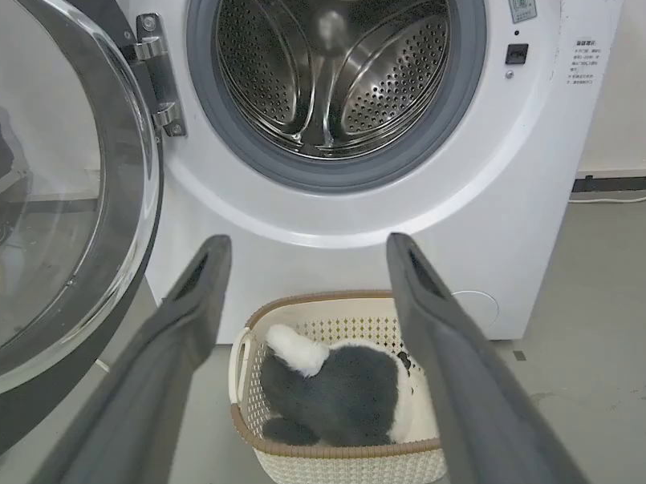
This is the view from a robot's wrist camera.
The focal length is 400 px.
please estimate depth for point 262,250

0.565 meters from the camera.

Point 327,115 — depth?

Its depth is about 0.820 meters.

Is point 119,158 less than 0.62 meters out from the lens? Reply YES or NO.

YES

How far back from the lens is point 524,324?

It's roughly 0.640 meters from the lens.

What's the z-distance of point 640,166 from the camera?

Depth: 1.035 meters.

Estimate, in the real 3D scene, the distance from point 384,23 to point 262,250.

Around 0.478 meters.

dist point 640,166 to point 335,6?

It comes to 0.935 meters.

